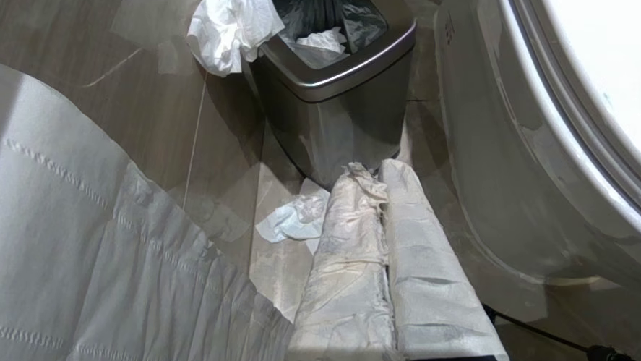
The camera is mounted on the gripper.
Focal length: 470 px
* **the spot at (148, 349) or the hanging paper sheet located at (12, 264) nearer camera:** The hanging paper sheet located at (12, 264).
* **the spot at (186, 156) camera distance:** 20 inches.
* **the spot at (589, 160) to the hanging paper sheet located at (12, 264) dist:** 13 inches.
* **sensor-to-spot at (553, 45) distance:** 14 inches.
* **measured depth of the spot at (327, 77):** 21 inches.
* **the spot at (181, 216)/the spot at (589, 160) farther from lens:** The spot at (589, 160).
